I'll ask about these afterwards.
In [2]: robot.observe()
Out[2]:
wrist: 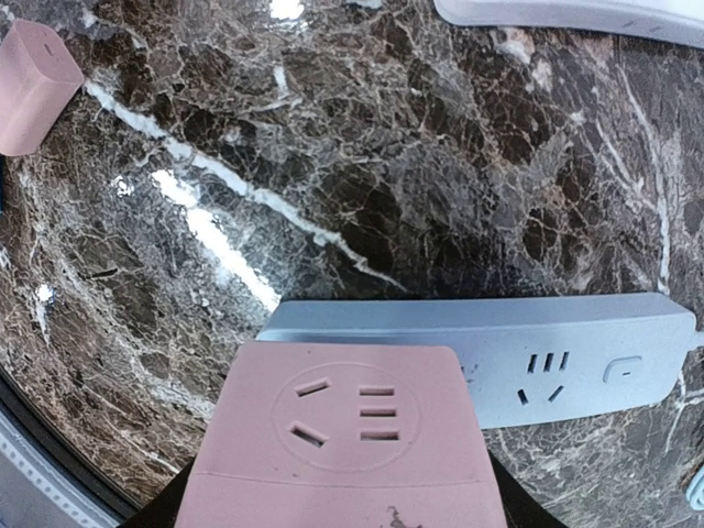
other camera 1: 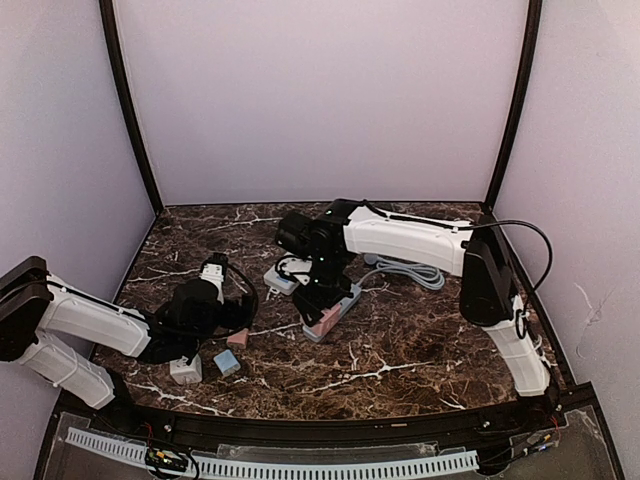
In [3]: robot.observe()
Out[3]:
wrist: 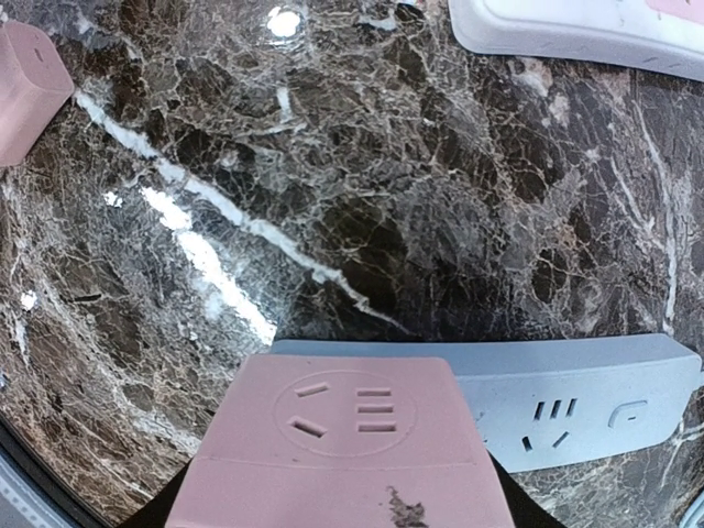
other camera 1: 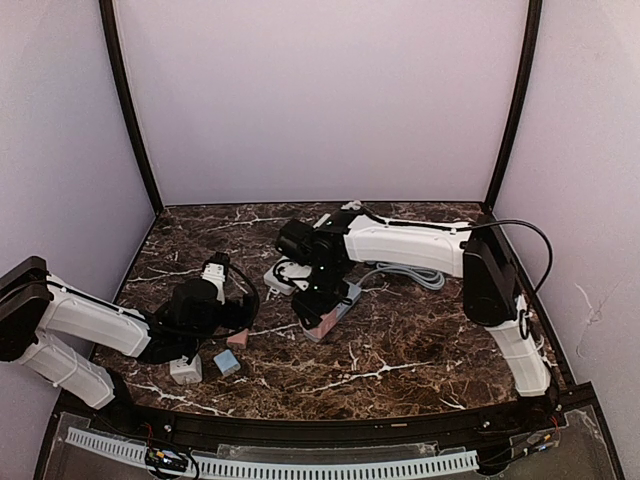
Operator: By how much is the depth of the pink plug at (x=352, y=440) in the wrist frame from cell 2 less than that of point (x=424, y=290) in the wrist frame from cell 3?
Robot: 5.5 centimetres
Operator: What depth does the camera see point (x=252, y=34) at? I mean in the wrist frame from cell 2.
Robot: 11.2 centimetres
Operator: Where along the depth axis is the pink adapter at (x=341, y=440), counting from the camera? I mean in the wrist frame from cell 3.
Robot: 7.0 centimetres
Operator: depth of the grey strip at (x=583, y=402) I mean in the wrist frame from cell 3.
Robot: 10.3 centimetres
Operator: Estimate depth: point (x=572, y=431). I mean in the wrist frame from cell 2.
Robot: 15.6 centimetres
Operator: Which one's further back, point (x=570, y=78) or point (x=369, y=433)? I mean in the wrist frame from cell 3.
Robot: point (x=570, y=78)
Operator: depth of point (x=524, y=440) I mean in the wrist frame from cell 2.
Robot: 15.9 centimetres
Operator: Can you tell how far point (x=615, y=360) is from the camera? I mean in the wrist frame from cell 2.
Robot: 11.0 centimetres
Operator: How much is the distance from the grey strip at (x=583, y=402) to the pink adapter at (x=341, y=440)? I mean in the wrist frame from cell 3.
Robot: 8.8 centimetres
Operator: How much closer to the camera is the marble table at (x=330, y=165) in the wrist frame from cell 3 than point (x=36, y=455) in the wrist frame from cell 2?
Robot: 9.2 centimetres
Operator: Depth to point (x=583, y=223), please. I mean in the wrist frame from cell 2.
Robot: 12.3 centimetres
